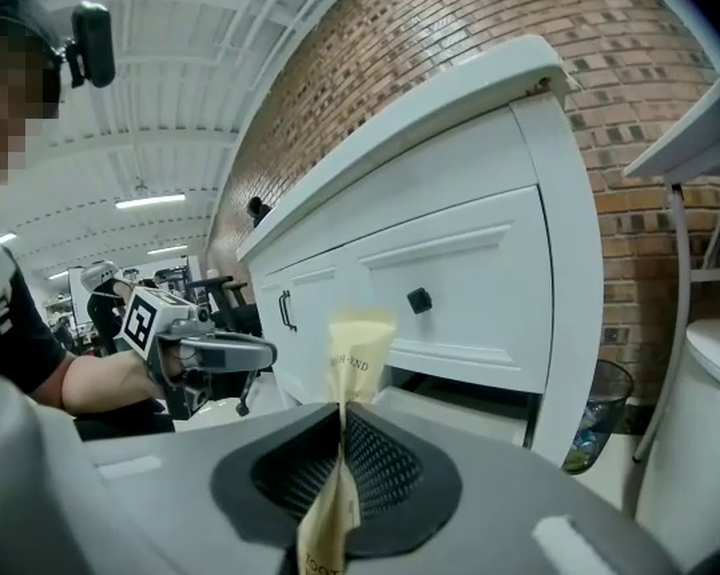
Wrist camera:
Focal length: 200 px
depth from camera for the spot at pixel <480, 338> Roughly 0.219 metres from the viewpoint.
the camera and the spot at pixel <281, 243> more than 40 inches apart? nope
